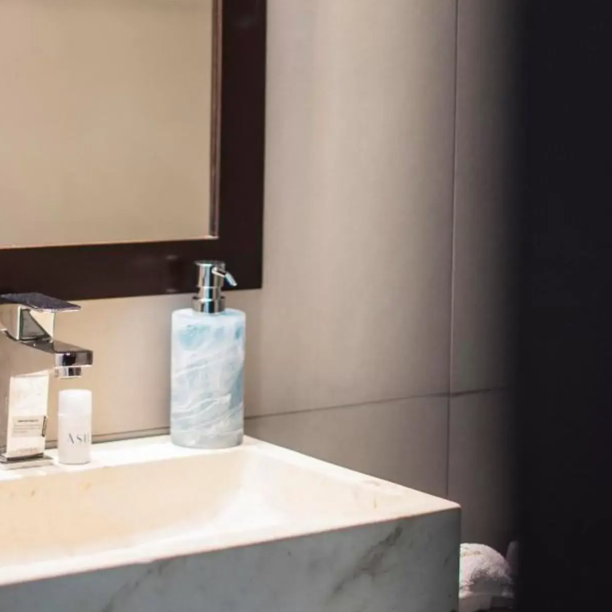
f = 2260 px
Could you estimate how far the chrome faucet seen at 29,375 is from the camera? A rough figure will do. Use a full sentence. The chrome faucet seen at 29,375 has a depth from the camera of 2.1 metres.
How far does the camera sit from the soap dispenser bottle seen at 207,366? A rough figure will do. Use a full sentence. The range from the camera to the soap dispenser bottle seen at 207,366 is 2.2 metres.
Estimate the true distance between the chrome faucet seen at 29,375 and the surface at 37,171. A rough figure will do. Use a full sentence. The segment joining the chrome faucet seen at 29,375 and the surface at 37,171 has a length of 0.2 metres.
Give the depth of the surface at 51,65 relative to the camera. A rough figure will do. Use a full sentence. The image puts the surface at 51,65 at a depth of 2.2 metres.
Looking at this photo, what's the depth of the surface at 5,203? A rough figure will do. Use a full sentence. Looking through the camera, the surface at 5,203 is about 2.2 metres away.
how about the surface at 37,171, is it farther than 0.9 metres from the camera
(Y/N) Y
